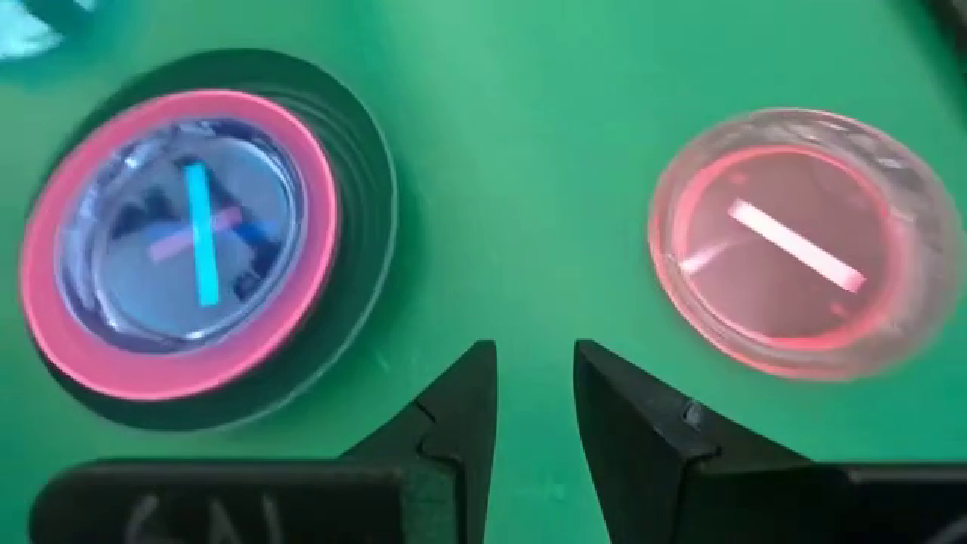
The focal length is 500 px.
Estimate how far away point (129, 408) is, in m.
0.269
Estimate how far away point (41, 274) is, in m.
0.287
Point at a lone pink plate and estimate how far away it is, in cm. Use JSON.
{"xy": [800, 241], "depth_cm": 27.9}
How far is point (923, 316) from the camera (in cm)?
26.3
